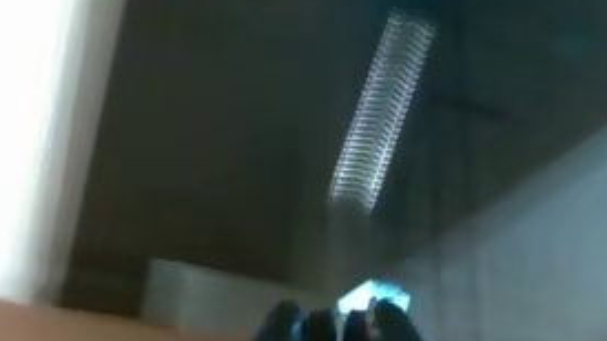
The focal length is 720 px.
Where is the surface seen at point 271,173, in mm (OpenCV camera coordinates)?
(-35, 2, 828)

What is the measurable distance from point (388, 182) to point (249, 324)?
0.327m

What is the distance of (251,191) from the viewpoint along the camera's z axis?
85.2 centimetres

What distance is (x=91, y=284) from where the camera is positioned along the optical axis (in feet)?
3.150

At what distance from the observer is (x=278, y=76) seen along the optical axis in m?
0.650

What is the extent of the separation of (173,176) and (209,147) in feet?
0.189

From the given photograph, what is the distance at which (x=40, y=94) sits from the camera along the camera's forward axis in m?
0.569

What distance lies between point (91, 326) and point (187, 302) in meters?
0.130

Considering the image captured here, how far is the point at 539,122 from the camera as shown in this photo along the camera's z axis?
0.781 m

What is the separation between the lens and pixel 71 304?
39.30 inches

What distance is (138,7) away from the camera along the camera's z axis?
0.505 metres

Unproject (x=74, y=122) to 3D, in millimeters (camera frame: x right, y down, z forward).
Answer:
(-192, -41, 614)

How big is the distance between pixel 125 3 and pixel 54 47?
6.5cm

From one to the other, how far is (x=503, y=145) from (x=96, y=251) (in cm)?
49.2

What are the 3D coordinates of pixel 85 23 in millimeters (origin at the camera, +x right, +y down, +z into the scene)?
(-151, -103, 498)

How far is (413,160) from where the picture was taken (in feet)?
2.785

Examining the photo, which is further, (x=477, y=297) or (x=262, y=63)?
(x=477, y=297)

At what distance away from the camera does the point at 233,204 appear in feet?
2.855

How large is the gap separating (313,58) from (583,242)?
41.0cm
